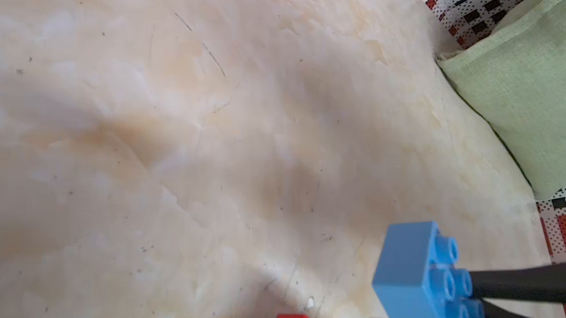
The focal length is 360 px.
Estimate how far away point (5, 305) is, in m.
0.130
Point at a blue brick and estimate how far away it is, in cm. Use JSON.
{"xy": [423, 288], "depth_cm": 12.8}
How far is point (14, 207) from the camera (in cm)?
14.1
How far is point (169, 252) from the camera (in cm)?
17.7
